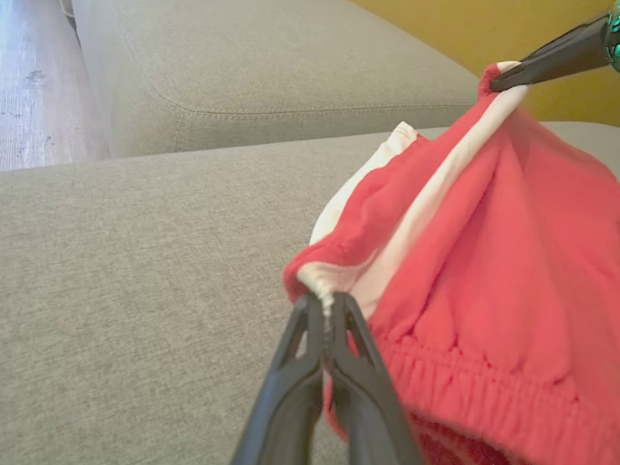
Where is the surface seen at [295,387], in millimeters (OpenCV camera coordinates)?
(-3, 28, 73)

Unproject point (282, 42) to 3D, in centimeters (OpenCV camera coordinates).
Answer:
(-3.6, -25.5, 57.6)

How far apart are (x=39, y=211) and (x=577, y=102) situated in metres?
0.756

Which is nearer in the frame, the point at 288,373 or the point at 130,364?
the point at 288,373

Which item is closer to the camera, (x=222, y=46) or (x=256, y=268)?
(x=256, y=268)

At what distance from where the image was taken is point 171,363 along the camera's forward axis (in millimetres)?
153

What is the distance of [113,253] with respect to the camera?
19.7 cm

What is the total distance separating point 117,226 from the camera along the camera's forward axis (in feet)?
0.709

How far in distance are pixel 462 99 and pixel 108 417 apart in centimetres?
62.4

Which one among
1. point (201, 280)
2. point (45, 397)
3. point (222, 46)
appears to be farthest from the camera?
point (222, 46)

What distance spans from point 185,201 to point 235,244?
51mm

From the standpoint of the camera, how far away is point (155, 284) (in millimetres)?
184

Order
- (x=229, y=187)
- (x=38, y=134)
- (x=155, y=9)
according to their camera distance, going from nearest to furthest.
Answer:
(x=229, y=187) < (x=155, y=9) < (x=38, y=134)

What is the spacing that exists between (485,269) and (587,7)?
0.655m

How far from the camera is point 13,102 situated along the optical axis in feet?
3.584

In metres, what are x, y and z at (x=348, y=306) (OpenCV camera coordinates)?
(0.009, 0.017, 0.095)

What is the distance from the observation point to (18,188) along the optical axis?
0.245 m

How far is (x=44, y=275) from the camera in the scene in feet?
0.596

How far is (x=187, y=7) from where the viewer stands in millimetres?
643

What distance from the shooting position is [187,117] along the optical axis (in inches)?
17.92

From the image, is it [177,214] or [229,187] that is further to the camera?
[229,187]

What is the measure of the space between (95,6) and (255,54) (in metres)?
0.439

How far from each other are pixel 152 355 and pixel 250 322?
40mm
